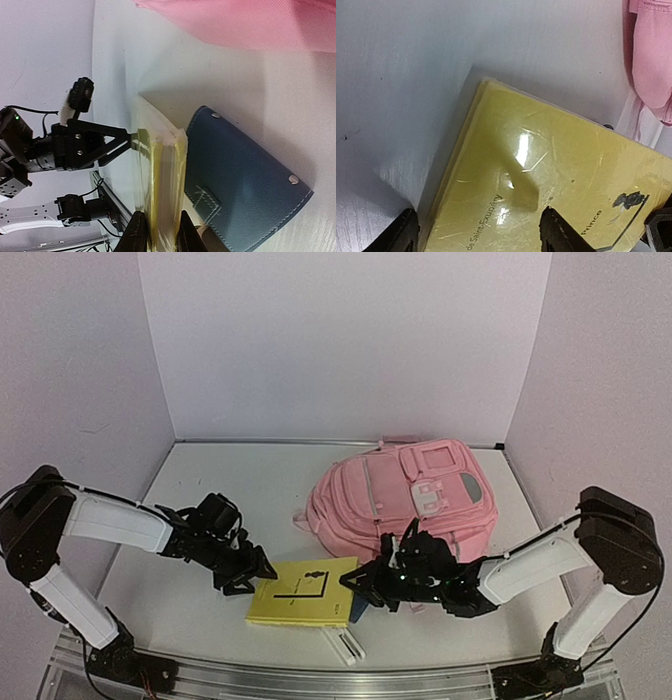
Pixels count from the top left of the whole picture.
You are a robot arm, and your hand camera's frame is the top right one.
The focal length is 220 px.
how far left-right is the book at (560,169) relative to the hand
3.7 centimeters to the right to line up with the book at (560,169).
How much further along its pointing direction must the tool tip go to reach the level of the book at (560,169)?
The book at (560,169): 1.6 centimeters.
